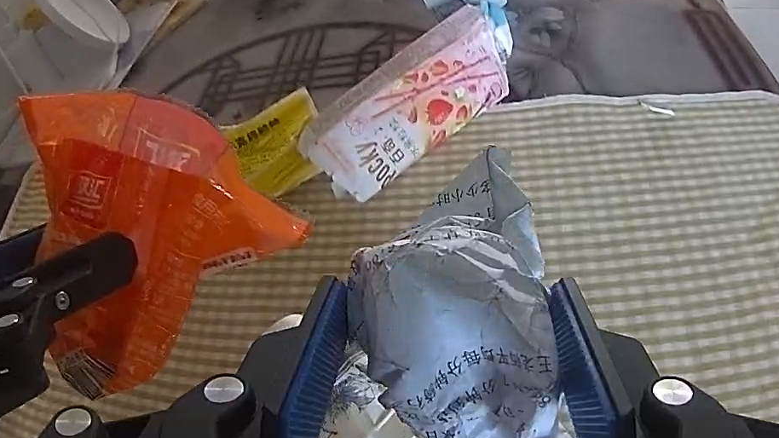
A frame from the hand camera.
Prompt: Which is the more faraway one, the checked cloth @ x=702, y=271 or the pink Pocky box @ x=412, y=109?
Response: the pink Pocky box

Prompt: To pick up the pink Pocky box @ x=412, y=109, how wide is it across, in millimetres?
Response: 71 millimetres

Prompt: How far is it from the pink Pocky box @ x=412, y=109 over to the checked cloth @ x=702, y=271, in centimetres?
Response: 22.4 centimetres

